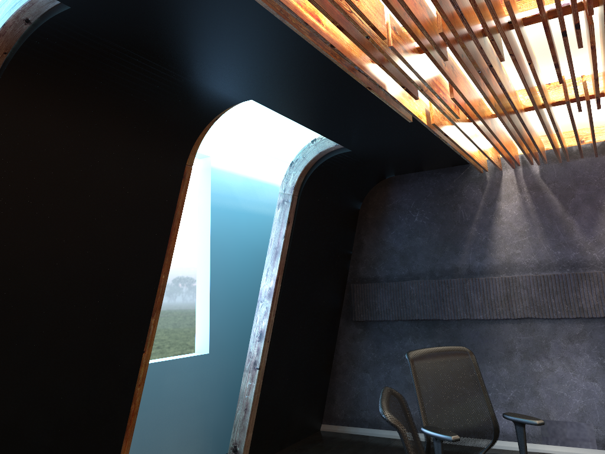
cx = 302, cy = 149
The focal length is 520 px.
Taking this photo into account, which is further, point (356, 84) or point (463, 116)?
point (463, 116)

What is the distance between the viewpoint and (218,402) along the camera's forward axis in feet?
18.6

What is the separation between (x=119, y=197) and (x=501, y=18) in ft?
8.74

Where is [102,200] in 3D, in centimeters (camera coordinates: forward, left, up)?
(345, 133, -34)

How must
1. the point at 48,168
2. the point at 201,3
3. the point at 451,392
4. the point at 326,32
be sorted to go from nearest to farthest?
the point at 201,3
the point at 326,32
the point at 48,168
the point at 451,392

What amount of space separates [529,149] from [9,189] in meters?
4.46

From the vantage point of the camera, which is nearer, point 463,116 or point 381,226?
point 463,116

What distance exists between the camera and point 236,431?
17.0 ft

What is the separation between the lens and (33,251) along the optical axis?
3.08m

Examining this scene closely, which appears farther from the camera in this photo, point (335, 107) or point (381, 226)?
point (381, 226)

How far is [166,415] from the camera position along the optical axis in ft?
16.4

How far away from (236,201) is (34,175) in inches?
143

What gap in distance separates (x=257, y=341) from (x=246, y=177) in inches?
87.8

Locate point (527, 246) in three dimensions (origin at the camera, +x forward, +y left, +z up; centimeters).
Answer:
(572, -249, -108)

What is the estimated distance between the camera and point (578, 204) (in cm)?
556

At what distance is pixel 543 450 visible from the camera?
522 cm

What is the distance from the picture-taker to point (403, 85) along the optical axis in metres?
3.41

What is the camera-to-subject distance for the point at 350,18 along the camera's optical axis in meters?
2.58

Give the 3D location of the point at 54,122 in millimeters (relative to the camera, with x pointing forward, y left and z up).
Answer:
(3110, 1491, 163)

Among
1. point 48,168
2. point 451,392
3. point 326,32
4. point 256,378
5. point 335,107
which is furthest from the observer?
point 256,378

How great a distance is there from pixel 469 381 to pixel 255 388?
96.5 inches

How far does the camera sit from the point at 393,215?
6.59m

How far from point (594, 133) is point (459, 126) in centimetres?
133
